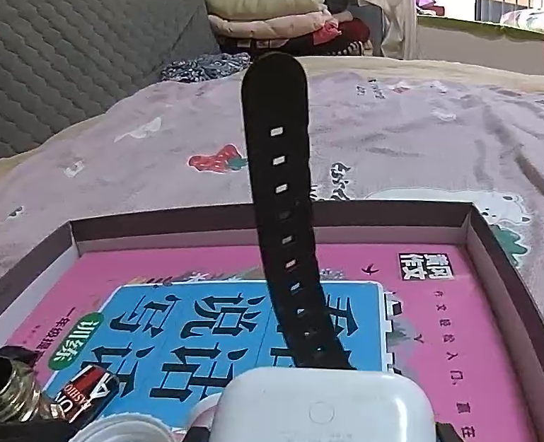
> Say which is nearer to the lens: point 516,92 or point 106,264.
point 106,264
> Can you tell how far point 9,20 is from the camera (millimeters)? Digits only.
771
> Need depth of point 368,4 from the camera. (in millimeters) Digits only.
2344
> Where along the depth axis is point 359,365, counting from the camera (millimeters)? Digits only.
180
